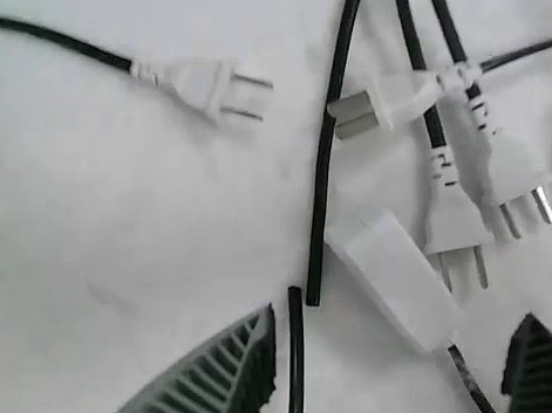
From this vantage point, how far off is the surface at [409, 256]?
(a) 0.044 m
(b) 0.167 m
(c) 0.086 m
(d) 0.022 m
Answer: (b) 0.167 m
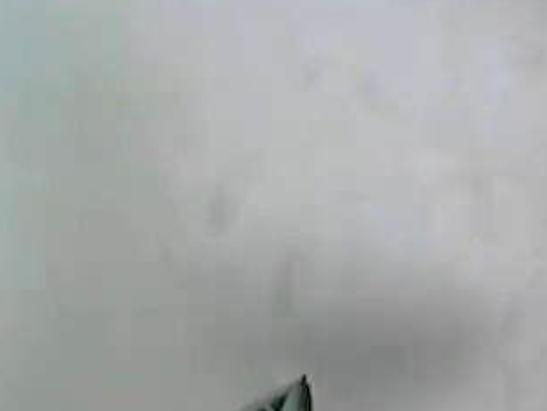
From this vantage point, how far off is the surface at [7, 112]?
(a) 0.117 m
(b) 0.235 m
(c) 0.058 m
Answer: (b) 0.235 m
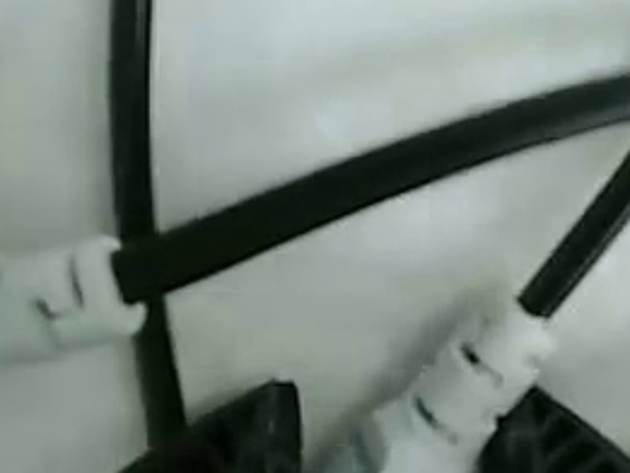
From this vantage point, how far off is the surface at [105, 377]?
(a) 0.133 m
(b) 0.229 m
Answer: (a) 0.133 m
